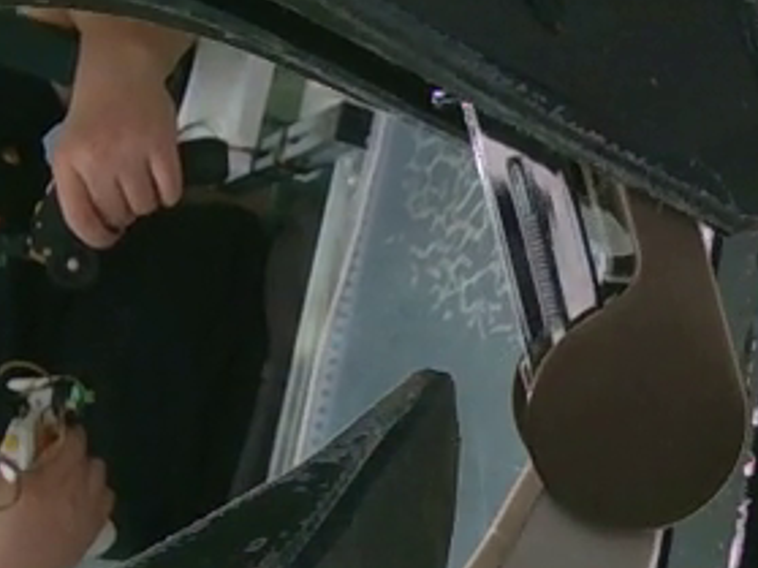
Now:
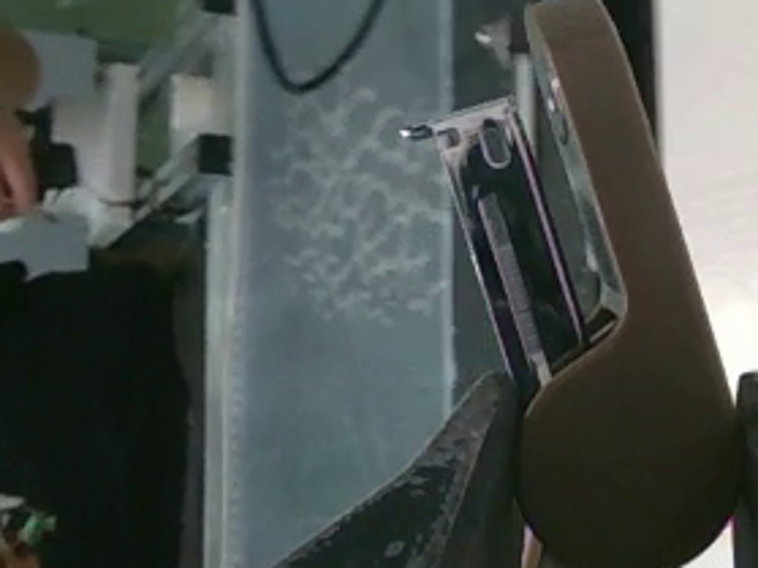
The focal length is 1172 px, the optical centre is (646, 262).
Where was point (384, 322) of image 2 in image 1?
[511, 338]
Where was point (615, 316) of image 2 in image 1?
moved
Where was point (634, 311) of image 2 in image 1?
moved
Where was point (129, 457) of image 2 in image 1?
[197, 398]
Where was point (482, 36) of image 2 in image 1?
hidden
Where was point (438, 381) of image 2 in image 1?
hidden
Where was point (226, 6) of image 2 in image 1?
out of view
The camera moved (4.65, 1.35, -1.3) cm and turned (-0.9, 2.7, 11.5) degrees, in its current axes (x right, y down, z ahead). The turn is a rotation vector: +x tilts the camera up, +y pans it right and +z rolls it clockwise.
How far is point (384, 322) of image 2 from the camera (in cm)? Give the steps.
In image 1: (511, 338)
Lens distortion: small
Corrected for the turn = (511, 338) rotated by (0.9, -2.7, -11.5) degrees = (471, 351)
Parallax in x = 471 - 384 = 87 px
Pixels from centre = 471 - 646 = -175 px
Depth = (focal length * move right - pixels from centre * move ahead) / parallax = (1172 * 4.65 - (-175) * (-1.3)) / 87 = (5449.8 - 227.5) / 87 = 5222.3 / 87 = 60.0 cm
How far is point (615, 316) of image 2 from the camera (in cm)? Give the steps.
In image 1: it moved, so can't triangulate
Depth ≈ 13.1 cm
